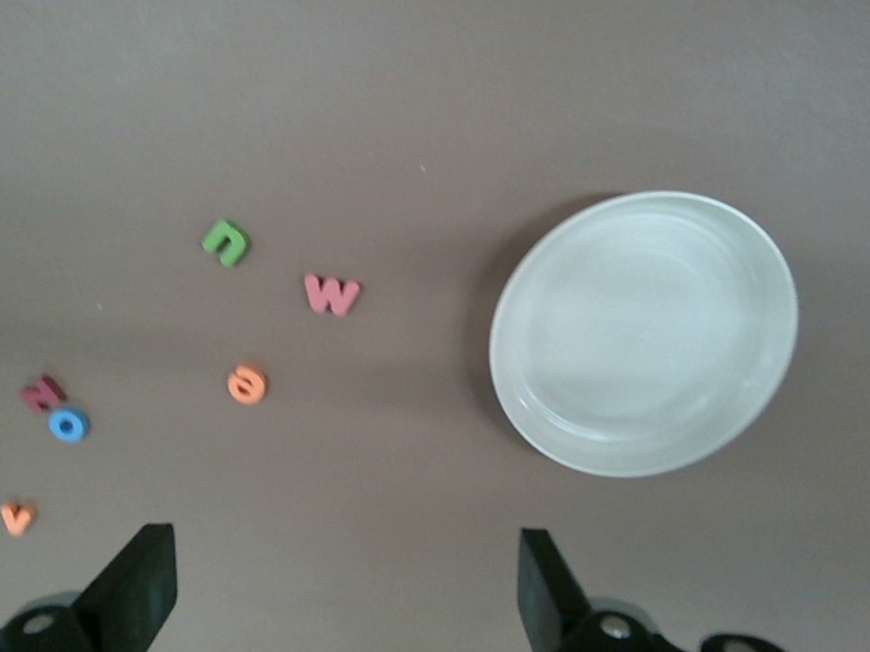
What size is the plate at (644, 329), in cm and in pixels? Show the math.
Actual span ≈ 19.9 cm
Edges: (491, 334), (795, 334)
Span in the image = 795 - 491 = 304 px
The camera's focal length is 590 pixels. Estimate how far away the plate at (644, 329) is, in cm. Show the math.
Distance = focal length * actual span / span in the image = 590 * 19.9 / 304 = 38.6 cm
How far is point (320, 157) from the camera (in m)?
0.370
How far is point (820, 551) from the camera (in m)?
0.460
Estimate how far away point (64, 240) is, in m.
0.390
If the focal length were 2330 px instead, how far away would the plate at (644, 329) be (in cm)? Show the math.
Distance = focal length * actual span / span in the image = 2330 * 19.9 / 304 = 152.5 cm
